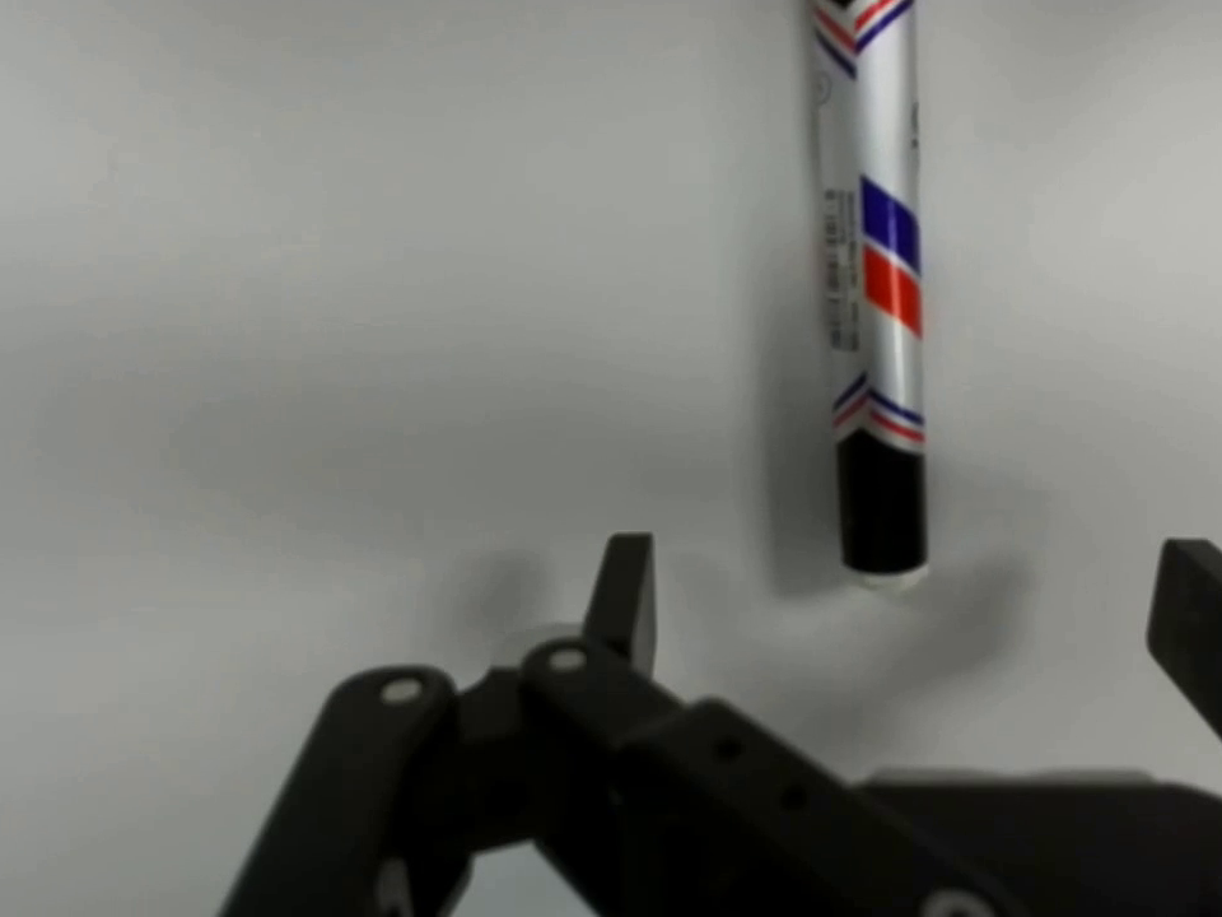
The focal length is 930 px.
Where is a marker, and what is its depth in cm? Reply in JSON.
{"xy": [857, 237], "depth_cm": 14.6}
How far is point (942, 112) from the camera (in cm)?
15.2
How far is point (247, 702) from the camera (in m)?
0.19
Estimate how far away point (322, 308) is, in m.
0.16
